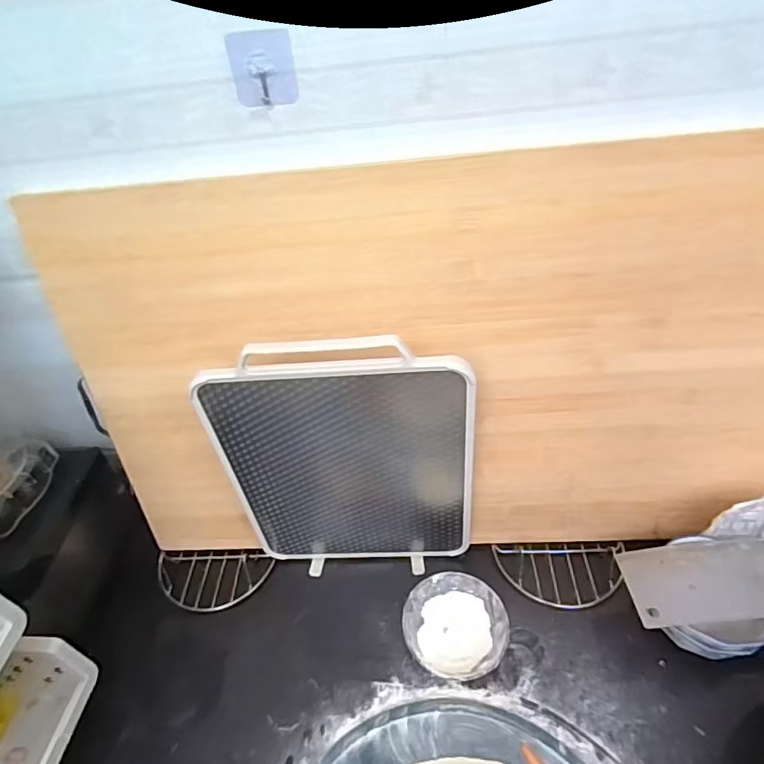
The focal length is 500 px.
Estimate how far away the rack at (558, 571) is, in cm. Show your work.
Edge pixels: (492, 551), (625, 548)
Physical size ≈ 17.8 cm
Size in the image = sqrt((625 - 492)^2 + (551 - 548)^2) = 133 px
Distance from the camera = focal length * physical size / size in the image = 500 * 17.8 / 133 = 66.9 cm
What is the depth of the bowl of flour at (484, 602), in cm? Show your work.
Edge pixels: (456, 571), (456, 680)
Physical size ≈ 13.3 cm
Size in the image = 680 - 571 = 109 px
Distance from the camera = focal length * physical size / size in the image = 500 * 13.3 / 109 = 61.0 cm
